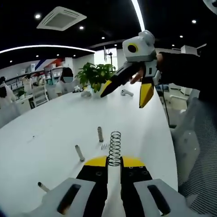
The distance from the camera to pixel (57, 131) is 39.4 centimeters.
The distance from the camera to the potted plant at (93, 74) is 75.1 centimeters.
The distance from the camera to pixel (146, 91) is 17.3 centimeters.
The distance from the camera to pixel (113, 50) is 498.4 centimeters.
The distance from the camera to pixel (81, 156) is 23.4 centimeters.
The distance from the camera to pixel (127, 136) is 33.1 centimeters.
